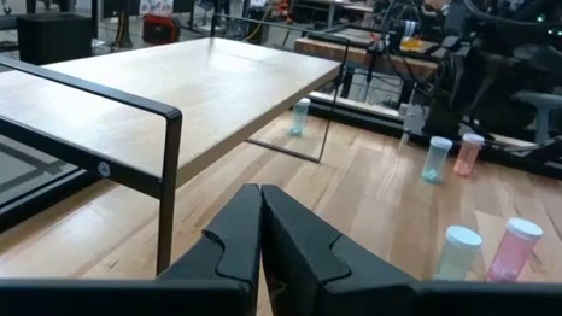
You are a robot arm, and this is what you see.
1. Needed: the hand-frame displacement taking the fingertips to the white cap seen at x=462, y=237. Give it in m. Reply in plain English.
Head 0.177 m to the right, 0.129 m down and 0.172 m forward.
